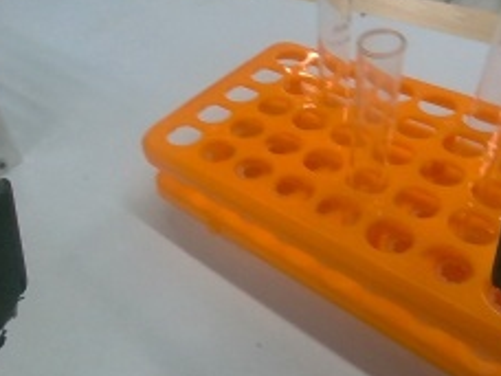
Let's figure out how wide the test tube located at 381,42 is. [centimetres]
1.4 cm
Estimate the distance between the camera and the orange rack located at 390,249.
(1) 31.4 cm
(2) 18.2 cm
2
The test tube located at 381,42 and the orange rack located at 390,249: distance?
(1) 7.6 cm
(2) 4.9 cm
1
